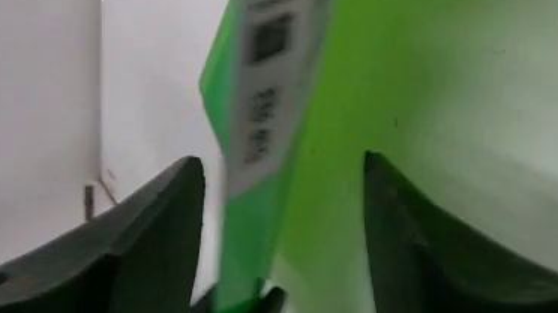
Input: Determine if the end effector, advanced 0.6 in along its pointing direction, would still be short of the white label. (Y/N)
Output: Y
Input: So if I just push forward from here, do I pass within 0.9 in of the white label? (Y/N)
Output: Y
